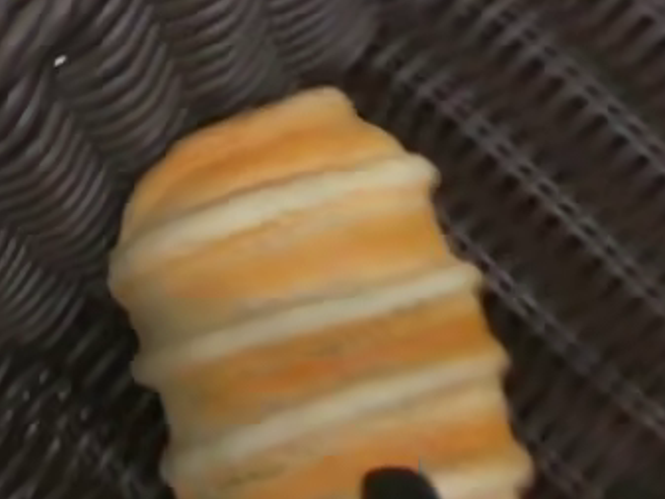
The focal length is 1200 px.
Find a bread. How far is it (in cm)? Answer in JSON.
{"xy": [318, 346], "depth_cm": 22.0}
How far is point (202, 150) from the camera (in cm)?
23.5
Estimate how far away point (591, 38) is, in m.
0.273
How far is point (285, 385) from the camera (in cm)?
22.0
